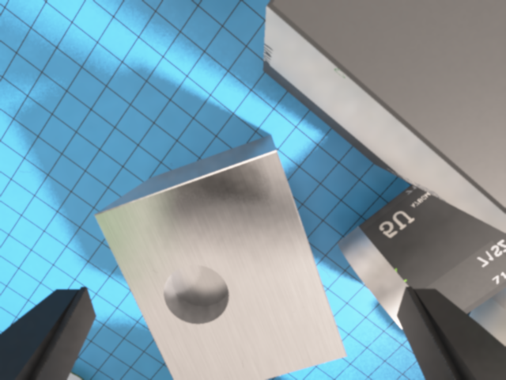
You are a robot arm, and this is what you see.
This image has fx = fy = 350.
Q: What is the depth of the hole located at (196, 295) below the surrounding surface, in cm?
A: 1.4
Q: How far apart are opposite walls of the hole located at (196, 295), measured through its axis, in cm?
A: 2.8
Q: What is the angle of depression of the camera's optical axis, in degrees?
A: 76
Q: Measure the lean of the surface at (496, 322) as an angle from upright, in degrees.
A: 15
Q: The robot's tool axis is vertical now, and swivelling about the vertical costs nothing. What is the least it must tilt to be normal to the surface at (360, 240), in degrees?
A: 80
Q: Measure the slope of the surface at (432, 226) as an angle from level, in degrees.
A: 46
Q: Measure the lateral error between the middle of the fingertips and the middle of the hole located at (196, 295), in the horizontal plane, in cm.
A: 3.5
